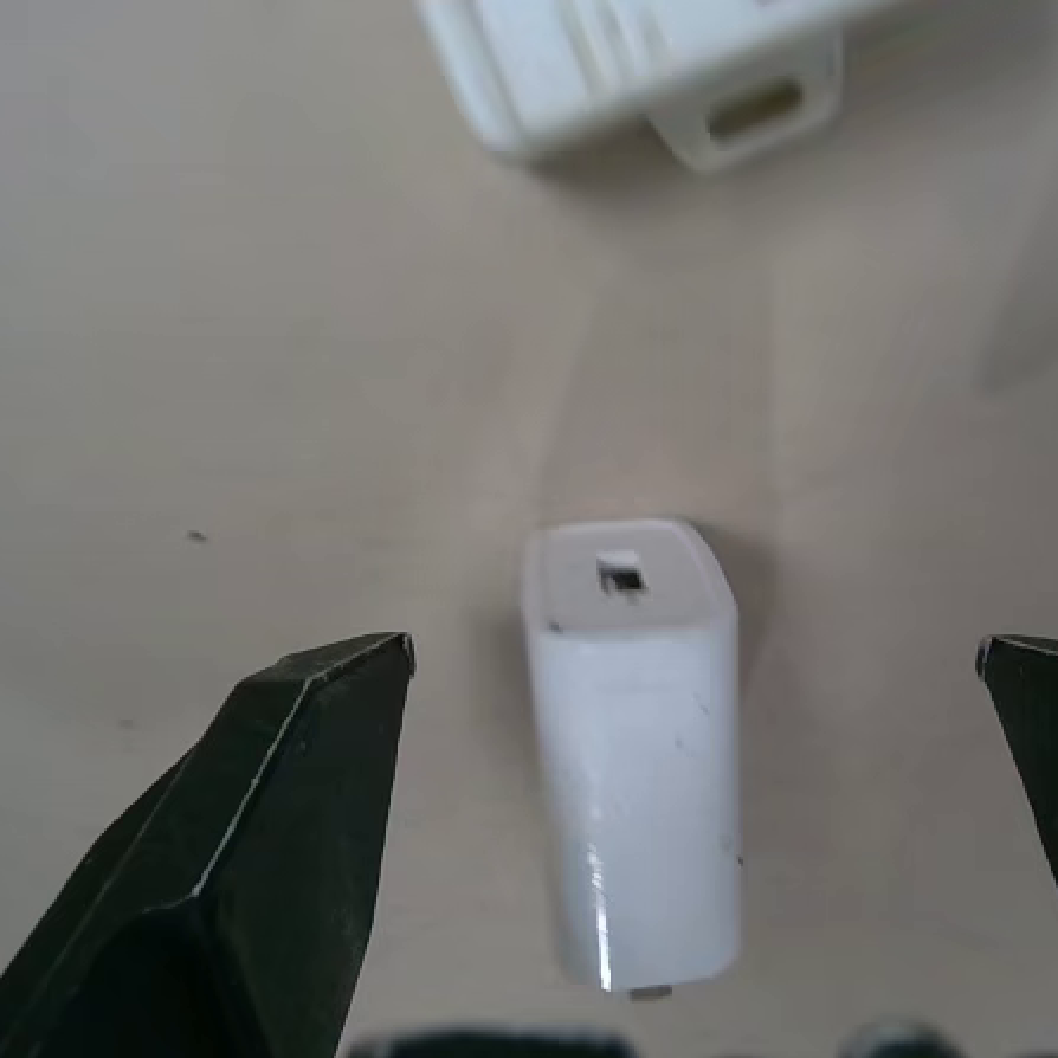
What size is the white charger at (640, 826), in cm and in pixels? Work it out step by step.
Physical span ≈ 6.1 cm
Opposite edges: (625, 522), (649, 990)
Span in pixels = √((649 - 625)² + (990 - 522)²) = 469 px
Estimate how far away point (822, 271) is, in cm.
12.7
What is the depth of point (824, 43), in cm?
10.1
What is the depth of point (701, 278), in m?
0.126
